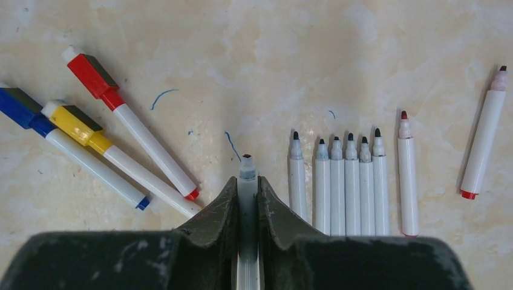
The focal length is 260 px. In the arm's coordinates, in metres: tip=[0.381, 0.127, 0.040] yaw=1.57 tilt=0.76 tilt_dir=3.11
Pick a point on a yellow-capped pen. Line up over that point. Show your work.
Yellow-capped pen: pixel (65, 115)
Where the gripper would land: (249, 174)
Error right in the image ~ -0.105 m
Error up in the image ~ 0.038 m
Image right, in the arm's axes = (cos(yaw), sin(yaw)) = (cos(1.57), sin(1.57)) = (0.001, 1.000)
Image up, in the arm's axes = (-sin(yaw), cos(yaw)) = (-1.000, 0.001)
Move = error right * image right + error up * image up = -0.105 * (0.001, 1.000) + 0.038 * (-1.000, 0.001) = (-0.038, -0.105) m
Goal = tip + move = (0.381, 0.127) + (-0.038, -0.105) = (0.343, 0.022) m
Length of the move = sqrt((-0.038)**2 + (-0.105)**2) = 0.112 m
Already lined up (within 0.02 m)? 0.112 >= 0.02, so no
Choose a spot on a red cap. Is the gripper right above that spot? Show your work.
Red cap: pixel (469, 196)
Where the gripper would land: (249, 174)
Error right in the image ~ 0.146 m
Error up in the image ~ -0.015 m
Image right, in the arm's axes = (cos(yaw), sin(yaw)) = (cos(1.57), sin(1.57)) = (0.001, 1.000)
Image up, in the arm's axes = (-sin(yaw), cos(yaw)) = (-1.000, 0.001)
Move = error right * image right + error up * image up = 0.146 * (0.001, 1.000) + (-0.015) * (-1.000, 0.001) = (0.015, 0.146) m
Goal = tip + move = (0.381, 0.127) + (0.015, 0.146) = (0.396, 0.273) m
Length of the move = sqrt(0.015**2 + 0.146**2) = 0.147 m
Lined up (within 0.02 m)? 0.147 >= 0.02, so no
